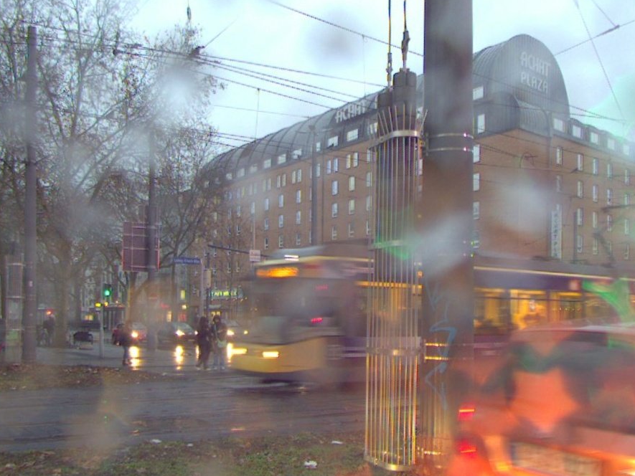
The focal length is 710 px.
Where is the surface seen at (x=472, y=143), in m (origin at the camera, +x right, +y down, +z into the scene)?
(1.35, -0.79, 6.42)

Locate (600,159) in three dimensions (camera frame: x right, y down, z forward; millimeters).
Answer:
(31024, -8149, 81174)

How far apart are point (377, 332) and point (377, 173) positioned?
1.35m

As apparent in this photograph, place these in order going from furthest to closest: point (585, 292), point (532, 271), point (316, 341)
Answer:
point (585, 292) > point (532, 271) > point (316, 341)

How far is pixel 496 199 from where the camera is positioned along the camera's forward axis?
70.1 meters

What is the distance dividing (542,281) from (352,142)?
1554 centimetres

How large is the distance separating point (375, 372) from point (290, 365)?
9.26 metres

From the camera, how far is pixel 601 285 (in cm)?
2238

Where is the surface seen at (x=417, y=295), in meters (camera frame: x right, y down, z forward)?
(0.88, 0.50, 6.31)

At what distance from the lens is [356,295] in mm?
6317

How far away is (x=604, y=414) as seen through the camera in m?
3.60

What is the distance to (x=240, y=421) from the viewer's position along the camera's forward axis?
1031 cm

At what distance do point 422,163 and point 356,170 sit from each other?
0.59m

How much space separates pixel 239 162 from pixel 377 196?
15.1m

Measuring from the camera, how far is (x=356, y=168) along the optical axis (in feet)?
20.8

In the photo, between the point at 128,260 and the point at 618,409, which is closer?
the point at 618,409

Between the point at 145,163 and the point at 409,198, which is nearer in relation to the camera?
the point at 409,198

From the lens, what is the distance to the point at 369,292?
644 centimetres

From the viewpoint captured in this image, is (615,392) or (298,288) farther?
(298,288)

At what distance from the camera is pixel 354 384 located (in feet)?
20.3

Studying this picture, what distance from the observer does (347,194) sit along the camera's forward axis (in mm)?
6302

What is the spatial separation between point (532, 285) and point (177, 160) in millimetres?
21720

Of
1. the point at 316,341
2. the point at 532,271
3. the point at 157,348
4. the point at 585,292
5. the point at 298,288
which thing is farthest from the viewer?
the point at 157,348
